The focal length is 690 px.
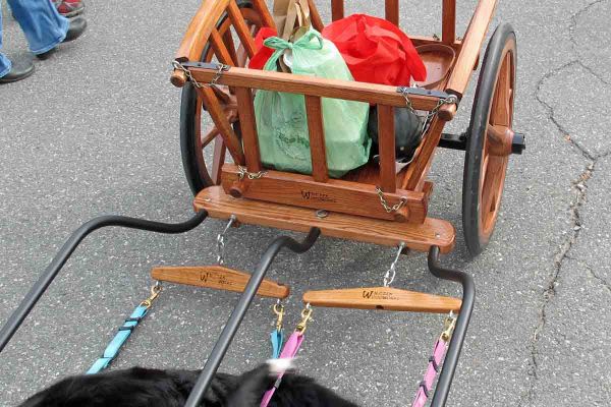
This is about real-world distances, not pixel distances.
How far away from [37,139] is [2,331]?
190 centimetres

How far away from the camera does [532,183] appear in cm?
285

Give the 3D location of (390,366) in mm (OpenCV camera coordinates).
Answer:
(270, 518, 2201)

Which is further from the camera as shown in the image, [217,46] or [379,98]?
[217,46]

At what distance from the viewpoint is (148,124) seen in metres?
3.34

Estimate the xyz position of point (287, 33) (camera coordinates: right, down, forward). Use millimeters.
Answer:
(-58, -553, 2252)

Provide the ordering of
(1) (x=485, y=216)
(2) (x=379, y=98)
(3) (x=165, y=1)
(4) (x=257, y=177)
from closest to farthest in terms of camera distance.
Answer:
1. (2) (x=379, y=98)
2. (4) (x=257, y=177)
3. (1) (x=485, y=216)
4. (3) (x=165, y=1)

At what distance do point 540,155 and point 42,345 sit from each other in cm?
212

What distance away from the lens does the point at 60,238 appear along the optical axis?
2.74m

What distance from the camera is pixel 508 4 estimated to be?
4055mm

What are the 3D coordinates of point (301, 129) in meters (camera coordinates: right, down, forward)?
(-0.01, -0.21, 2.01)

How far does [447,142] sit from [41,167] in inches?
72.1

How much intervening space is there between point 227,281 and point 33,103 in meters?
2.02

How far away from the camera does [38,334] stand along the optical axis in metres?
2.37

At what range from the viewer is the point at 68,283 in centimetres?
253

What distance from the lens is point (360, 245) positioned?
2.57m

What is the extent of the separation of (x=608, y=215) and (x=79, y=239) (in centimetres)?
196

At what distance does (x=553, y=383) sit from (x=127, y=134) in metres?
2.16

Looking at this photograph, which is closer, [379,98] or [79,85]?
[379,98]

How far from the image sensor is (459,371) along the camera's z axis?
7.11ft

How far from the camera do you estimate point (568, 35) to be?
378cm

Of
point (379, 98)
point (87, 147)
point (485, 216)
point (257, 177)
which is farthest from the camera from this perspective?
point (87, 147)

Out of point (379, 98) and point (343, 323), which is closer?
point (379, 98)
